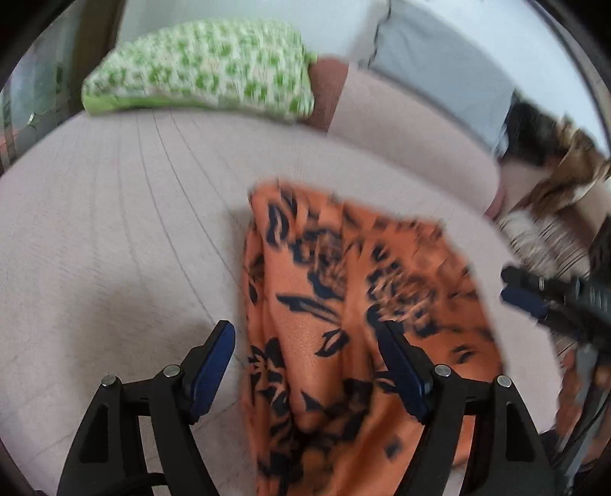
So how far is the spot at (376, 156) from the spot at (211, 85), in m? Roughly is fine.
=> roughly 0.42 metres
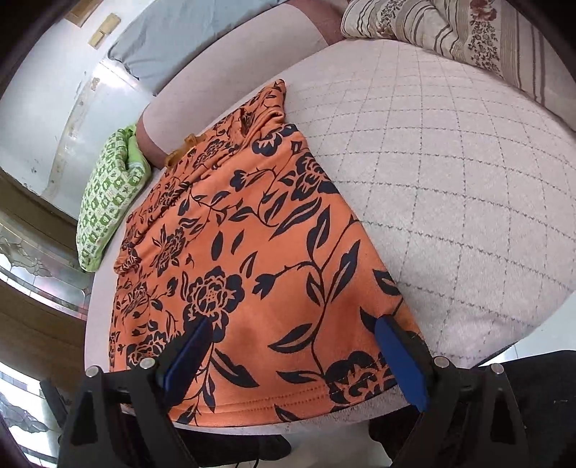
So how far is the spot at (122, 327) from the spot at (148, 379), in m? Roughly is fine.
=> roughly 0.32 metres
